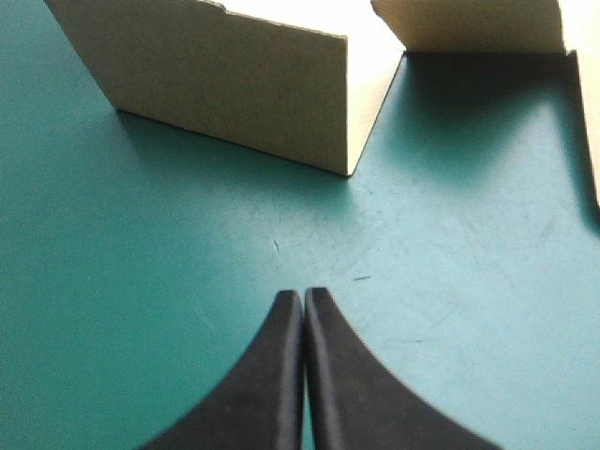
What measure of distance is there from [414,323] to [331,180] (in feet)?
0.309

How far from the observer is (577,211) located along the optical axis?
245 mm

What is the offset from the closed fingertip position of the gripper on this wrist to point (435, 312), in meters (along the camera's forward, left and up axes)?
(0.111, -0.067, -0.024)

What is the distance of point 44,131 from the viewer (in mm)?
328

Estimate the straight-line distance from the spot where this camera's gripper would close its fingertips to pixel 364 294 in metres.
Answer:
0.126

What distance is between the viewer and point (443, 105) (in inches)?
11.36

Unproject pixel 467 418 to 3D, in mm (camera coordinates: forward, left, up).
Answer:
(208, -76, -96)

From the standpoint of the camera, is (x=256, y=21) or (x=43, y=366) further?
(x=43, y=366)

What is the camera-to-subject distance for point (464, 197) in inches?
10.16

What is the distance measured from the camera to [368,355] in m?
0.084

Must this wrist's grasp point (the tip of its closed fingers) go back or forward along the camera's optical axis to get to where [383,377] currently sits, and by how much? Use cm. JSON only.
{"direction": "back", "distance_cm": 4.3}

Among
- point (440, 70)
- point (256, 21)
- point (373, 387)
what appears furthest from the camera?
point (440, 70)

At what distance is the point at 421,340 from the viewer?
226mm

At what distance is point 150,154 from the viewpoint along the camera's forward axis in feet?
1.001

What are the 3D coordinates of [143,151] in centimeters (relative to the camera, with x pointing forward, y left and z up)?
(30.7, 10.1, 3.3)

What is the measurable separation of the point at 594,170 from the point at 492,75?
84 millimetres

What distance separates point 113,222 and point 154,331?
7.6 cm

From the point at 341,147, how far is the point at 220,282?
0.100m

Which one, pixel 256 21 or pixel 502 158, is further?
pixel 502 158

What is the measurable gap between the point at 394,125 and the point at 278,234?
10.0 centimetres

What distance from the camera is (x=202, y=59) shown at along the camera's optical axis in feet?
0.790

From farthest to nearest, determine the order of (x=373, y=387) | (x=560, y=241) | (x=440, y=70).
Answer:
(x=440, y=70)
(x=560, y=241)
(x=373, y=387)

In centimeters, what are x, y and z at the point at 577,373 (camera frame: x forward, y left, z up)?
(21.0, -12.6, -7.7)

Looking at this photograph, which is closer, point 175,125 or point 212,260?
point 212,260

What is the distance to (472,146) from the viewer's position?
0.272 m

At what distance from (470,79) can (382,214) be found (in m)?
0.110

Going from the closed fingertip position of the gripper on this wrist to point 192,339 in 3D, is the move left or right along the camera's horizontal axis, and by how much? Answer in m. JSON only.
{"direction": "left", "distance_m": 0.056}
